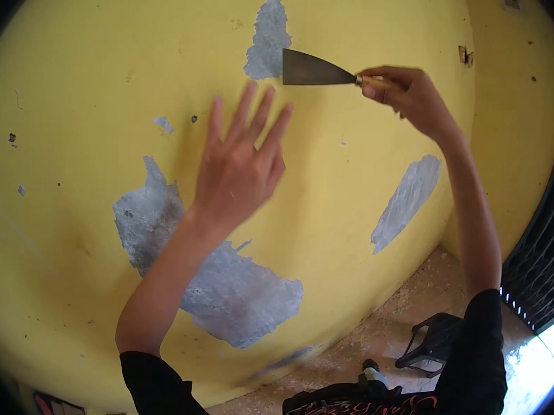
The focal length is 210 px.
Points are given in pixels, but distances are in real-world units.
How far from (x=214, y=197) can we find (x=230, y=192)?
0.019 meters

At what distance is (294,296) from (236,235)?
323mm

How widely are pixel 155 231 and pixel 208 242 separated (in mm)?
127

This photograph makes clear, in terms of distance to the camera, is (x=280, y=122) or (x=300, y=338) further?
(x=300, y=338)

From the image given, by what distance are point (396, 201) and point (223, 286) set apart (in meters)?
0.593

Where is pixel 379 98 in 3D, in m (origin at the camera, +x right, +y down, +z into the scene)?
(0.127, -0.136, 0.216)

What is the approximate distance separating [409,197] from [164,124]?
78.7cm

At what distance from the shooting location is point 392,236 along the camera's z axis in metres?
0.756

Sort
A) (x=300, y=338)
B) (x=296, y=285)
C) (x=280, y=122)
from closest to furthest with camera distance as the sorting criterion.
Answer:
(x=280, y=122), (x=296, y=285), (x=300, y=338)

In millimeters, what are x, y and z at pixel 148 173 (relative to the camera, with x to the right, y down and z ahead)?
(-172, -44, 245)

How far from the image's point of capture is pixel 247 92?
206mm

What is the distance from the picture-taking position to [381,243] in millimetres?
727

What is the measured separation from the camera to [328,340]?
1.111 m

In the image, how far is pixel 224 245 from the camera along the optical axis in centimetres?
37.2

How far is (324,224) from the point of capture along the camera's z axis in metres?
0.495

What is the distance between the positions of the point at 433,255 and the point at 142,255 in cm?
207.2

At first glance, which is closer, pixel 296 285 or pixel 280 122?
pixel 280 122

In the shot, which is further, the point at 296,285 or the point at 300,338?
the point at 300,338

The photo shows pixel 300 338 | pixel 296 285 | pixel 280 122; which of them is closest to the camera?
pixel 280 122

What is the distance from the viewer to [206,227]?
224 mm

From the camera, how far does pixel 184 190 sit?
0.281m

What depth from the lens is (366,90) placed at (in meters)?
0.216

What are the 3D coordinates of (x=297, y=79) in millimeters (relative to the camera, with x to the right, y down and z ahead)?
(28, -176, 254)
